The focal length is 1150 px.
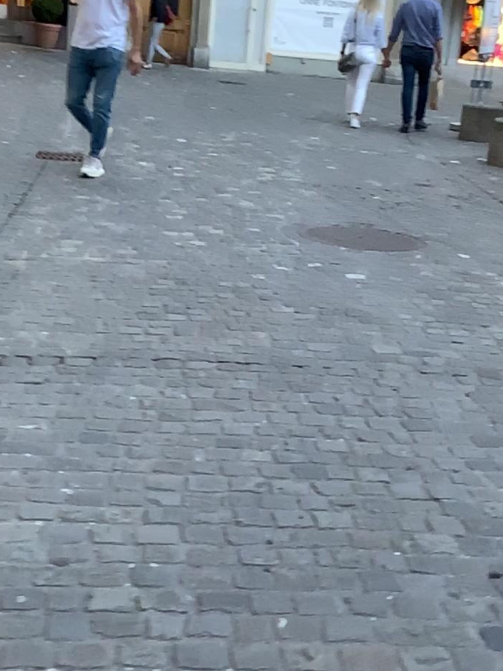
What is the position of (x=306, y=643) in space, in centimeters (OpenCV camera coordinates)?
(11, 61, 230)

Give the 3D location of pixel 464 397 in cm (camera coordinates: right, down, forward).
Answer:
(72, 21, 386)

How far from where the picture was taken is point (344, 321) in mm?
4645

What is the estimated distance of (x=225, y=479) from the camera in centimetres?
306

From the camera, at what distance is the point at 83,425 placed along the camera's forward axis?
339 centimetres

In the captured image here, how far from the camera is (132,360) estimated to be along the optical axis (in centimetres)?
400

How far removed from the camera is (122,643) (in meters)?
2.25

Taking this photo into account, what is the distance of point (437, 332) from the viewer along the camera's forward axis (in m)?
4.62

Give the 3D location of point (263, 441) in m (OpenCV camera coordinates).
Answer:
(0.04, 0.31, 3.34)

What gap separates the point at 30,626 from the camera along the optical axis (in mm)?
2284

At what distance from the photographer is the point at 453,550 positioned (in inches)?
108

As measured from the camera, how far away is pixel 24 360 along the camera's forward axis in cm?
393
